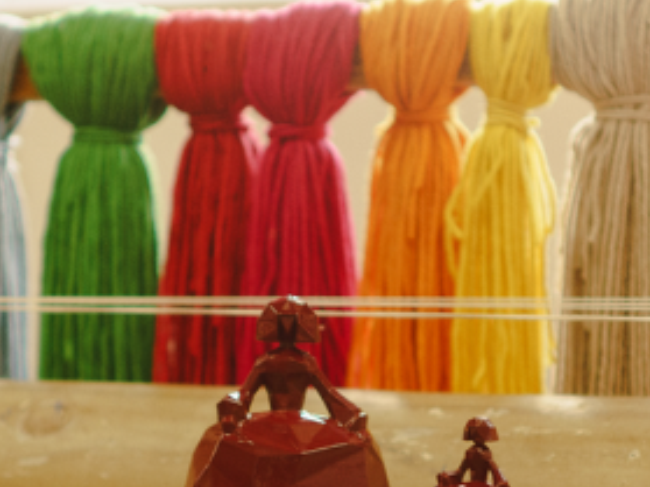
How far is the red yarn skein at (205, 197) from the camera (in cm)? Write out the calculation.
Edge pixels: (208, 11), (205, 384)
Physical size: about 34.7 cm
Size in the image = sqrt((208 - 205)^2 + (384 - 11)^2) = 373 px
Focal length: about 1290 px
Distance from the camera = focal length * physical size / size in the image = 1290 * 34.7 / 373 = 120.0 cm
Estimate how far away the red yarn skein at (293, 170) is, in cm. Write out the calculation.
Edge pixels: (338, 1), (333, 384)
Physical size: about 34.6 cm
Size in the image = sqrt((338 - 333)^2 + (384 - 1)^2) = 383 px
Distance from the camera = focal length * physical size / size in the image = 1290 * 34.6 / 383 = 116.5 cm
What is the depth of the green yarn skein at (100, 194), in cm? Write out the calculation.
Edge pixels: (89, 11), (110, 379)
Physical size: about 35.2 cm
Size in the image = sqrt((110 - 89)^2 + (379 - 11)^2) = 369 px
Distance from the camera = focal length * physical size / size in the image = 1290 * 35.2 / 369 = 123.1 cm
